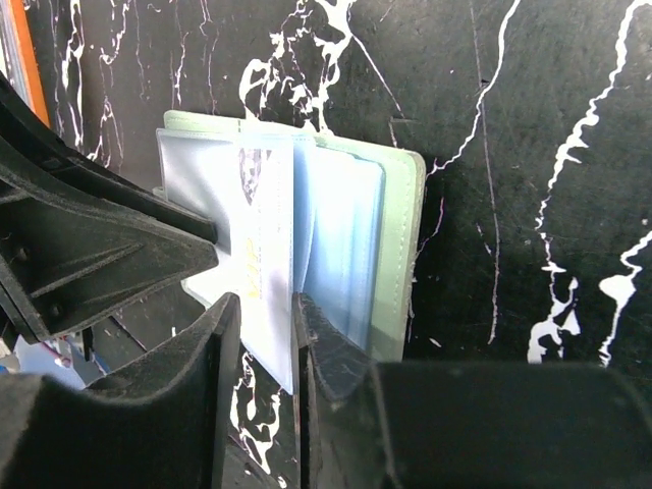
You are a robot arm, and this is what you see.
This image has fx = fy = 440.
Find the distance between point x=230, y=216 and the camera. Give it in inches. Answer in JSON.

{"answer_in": 7.5}

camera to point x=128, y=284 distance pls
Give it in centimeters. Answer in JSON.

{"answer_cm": 18.3}

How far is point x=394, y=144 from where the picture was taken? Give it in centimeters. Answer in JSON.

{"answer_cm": 14.9}

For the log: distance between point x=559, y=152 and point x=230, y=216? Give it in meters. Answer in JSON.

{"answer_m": 0.124}

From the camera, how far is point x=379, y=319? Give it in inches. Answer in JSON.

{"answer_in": 5.9}

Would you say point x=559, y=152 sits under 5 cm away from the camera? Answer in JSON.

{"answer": false}

